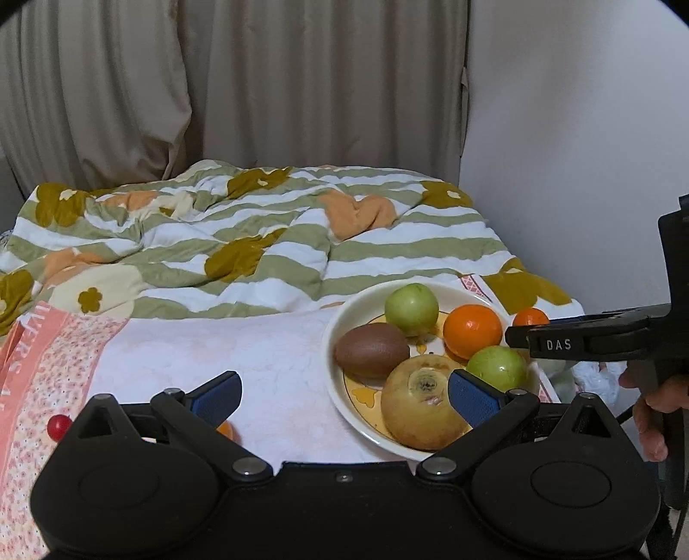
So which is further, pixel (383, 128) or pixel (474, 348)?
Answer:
Pixel (383, 128)
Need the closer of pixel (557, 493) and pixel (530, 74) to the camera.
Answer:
Pixel (557, 493)
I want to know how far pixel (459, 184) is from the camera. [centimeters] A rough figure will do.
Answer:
Approximately 128 centimeters
